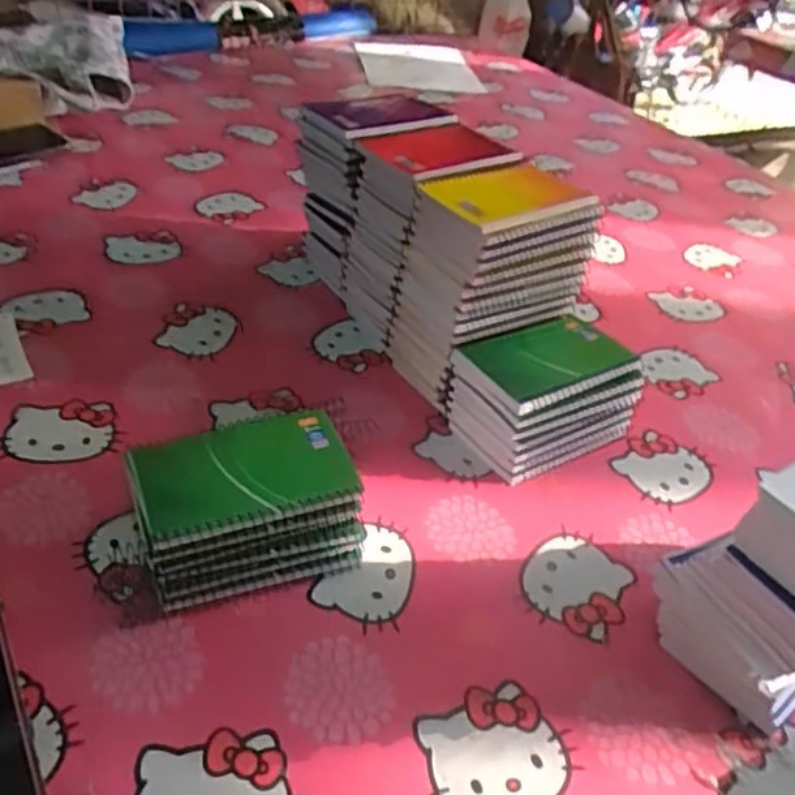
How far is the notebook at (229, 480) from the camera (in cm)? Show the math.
Edge pixels: (135, 504), (348, 452)
Physical size ~ 14.0 cm
Size in pixels = sqrt((348 - 135)**2 + (504 - 452)**2) = 219 px
Focal length ~ 780 px
Depth = focal length * physical size / size in pixels = 780 * 14.0 / 219 = 49.9 cm
